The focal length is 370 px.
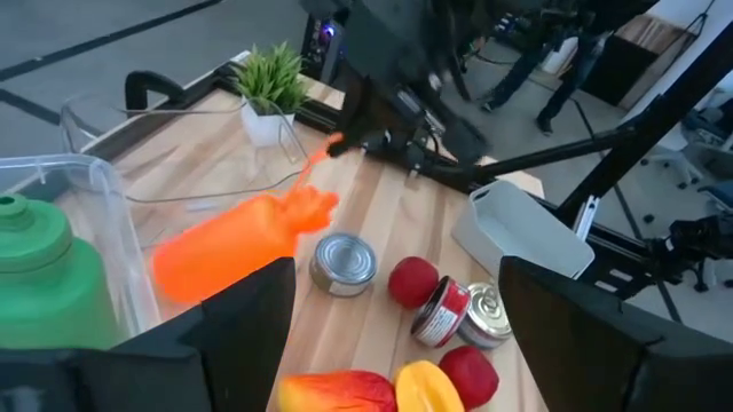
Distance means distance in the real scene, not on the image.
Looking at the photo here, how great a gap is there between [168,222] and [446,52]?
40.0cm

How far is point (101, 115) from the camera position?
1741 millimetres

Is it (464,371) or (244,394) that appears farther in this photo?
(464,371)

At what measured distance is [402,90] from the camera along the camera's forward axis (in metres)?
0.265

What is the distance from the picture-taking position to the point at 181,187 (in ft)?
1.695

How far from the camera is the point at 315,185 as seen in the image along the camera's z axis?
611 mm

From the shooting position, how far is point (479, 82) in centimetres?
342.6

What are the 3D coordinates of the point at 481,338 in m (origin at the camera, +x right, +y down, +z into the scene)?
(0.143, 0.163, 0.469)

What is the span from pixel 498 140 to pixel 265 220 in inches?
110.15

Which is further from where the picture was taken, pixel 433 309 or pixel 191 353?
pixel 433 309

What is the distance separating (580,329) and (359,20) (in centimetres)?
22.1

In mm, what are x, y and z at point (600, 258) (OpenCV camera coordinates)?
(471, 98, 747)

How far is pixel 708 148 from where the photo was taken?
3.196 m

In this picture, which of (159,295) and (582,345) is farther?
(159,295)

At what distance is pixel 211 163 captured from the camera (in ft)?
1.872

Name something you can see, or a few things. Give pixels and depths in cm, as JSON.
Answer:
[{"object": "orange plastic bottle", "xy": [235, 245], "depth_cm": 33.8}]

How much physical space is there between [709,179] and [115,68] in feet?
14.889

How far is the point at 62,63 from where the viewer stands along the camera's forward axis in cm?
189.9
